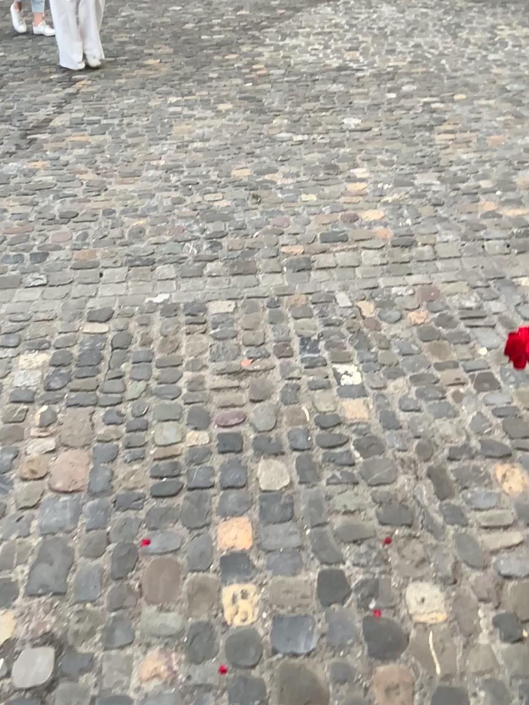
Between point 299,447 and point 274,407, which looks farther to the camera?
point 274,407

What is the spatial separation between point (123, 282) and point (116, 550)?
145 centimetres

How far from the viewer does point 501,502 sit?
2.04 metres

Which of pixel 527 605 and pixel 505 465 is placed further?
pixel 505 465

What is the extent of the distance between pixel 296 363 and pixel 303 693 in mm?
1224

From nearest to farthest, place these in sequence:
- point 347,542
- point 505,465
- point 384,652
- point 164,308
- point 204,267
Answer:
point 384,652 < point 347,542 < point 505,465 < point 164,308 < point 204,267

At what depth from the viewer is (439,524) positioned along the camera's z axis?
1.98 metres

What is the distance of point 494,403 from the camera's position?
7.91 ft

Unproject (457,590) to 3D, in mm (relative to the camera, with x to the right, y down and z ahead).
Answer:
(448, 552, 1809)

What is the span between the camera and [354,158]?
4.19m

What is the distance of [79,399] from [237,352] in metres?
0.56

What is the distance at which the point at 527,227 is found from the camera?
3.44 metres

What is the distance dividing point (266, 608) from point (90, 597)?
410 millimetres

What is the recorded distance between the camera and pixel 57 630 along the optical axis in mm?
1754

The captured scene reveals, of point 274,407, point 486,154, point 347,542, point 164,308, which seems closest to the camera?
point 347,542

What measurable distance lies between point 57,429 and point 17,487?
259mm

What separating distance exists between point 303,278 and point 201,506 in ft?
4.28

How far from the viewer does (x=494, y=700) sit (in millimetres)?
1569

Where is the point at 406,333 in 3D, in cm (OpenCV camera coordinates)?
(50, -7, 275)

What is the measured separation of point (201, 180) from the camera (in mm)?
4033

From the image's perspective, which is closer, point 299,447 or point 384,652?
point 384,652

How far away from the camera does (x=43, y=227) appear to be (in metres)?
3.62

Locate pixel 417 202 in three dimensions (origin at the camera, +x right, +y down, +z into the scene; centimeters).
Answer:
(73, -72, 370)
